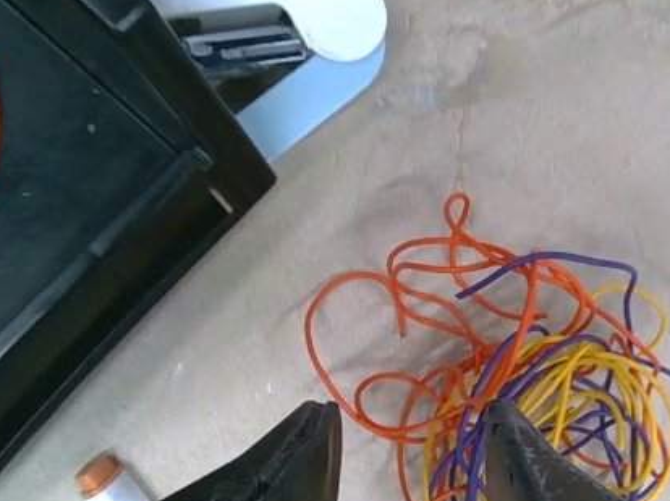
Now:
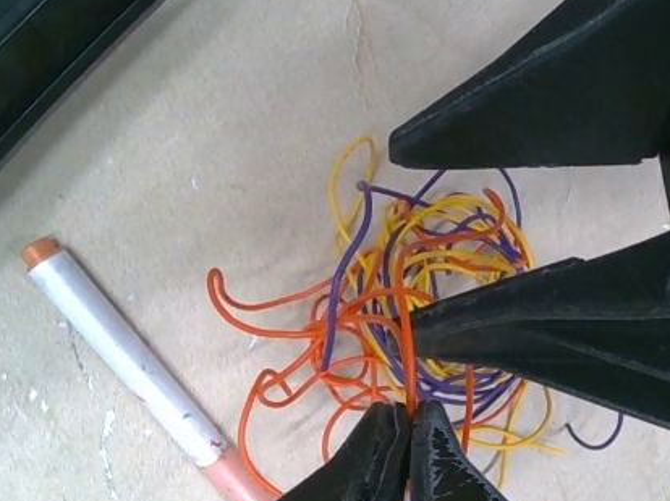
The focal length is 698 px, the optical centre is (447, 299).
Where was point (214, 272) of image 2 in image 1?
hidden
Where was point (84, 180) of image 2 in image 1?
[150, 387]
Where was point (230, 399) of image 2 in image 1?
out of view
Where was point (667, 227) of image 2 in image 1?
out of view
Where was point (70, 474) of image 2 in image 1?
out of view
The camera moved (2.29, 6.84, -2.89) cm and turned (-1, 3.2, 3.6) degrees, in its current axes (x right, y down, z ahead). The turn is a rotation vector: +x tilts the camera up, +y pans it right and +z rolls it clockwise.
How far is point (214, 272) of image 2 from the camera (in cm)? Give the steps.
Same point in image 1: hidden, so can't triangulate
Depth by eye ~ 24.8 cm
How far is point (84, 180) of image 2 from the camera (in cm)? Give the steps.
Same point in image 1: (150, 387)
Lens distortion: small
Without the rotation = (150, 387) rotated by (1, -3.2, -3.6) degrees = (110, 397)
Shift in y = 397 - 180 = 217 px
Pixels from centre = 397 - 299 = 98 px
Depth = (focal length * move down - pixels from centre * move ahead) / shift = (698 * 6.84 - 98 * (-2.89)) / 217 = (4774.32 - (-283.22)) / 217 = 5057.54 / 217 = 23.3 cm
